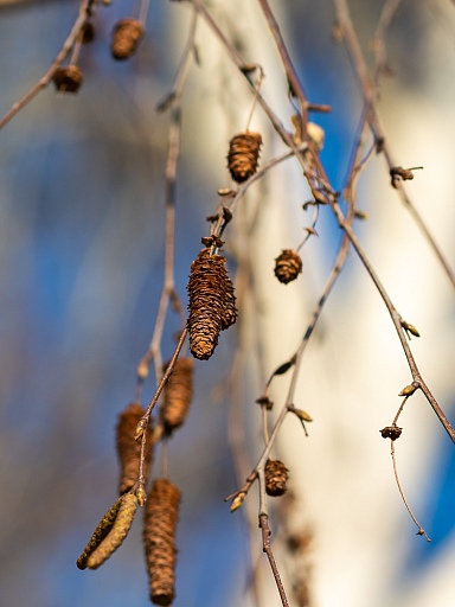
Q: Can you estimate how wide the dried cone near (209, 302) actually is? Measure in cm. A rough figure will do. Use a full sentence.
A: The dried cone near (209, 302) is approximately 1 centimeter in width.
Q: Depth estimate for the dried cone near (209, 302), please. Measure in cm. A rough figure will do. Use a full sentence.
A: From the lens, the dried cone near (209, 302) is about 30 centimeters away.
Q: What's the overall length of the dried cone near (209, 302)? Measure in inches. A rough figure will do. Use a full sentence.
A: The span of the dried cone near (209, 302) along its longest direction is 1 inch.
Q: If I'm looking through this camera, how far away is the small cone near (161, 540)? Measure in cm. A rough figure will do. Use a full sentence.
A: The camera is separated from the small cone near (161, 540) by 35 centimeters.
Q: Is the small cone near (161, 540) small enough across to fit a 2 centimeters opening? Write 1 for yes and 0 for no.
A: 1
